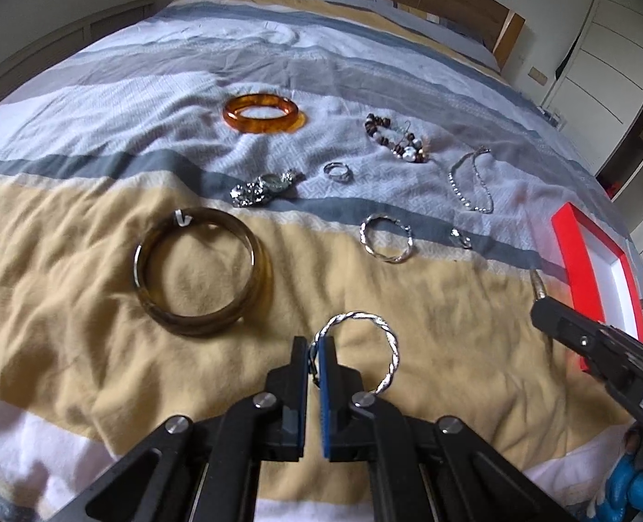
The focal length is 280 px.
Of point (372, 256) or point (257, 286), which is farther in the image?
point (372, 256)

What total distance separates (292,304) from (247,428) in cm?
8.5

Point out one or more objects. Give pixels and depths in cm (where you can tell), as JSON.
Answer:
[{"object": "silver watch", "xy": [265, 188], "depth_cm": 19.6}, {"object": "small ring", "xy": [338, 172]}, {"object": "twisted silver hoop", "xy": [376, 338]}, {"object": "dark brown bangle", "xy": [201, 273]}, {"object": "silver chain necklace", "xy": [471, 181]}, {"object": "striped bedspread", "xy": [65, 329]}]

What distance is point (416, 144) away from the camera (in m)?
0.27

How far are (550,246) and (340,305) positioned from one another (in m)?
0.28

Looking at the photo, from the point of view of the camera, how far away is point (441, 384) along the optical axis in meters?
0.13

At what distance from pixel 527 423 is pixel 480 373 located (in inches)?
2.44

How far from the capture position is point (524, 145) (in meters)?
0.40

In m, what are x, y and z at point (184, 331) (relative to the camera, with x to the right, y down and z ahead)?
(-0.067, 0.034, 0.123)

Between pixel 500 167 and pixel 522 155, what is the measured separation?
0.391ft

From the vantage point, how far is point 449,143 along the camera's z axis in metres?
0.31

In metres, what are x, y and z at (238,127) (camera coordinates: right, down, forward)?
(-0.074, -0.121, 0.228)

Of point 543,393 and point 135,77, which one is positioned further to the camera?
point 135,77

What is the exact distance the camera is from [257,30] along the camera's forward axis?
19.67 inches

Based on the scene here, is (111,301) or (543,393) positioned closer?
(111,301)

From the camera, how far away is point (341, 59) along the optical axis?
1.366 feet

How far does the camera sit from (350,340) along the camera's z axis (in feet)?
0.47

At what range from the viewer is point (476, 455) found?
5.2 cm
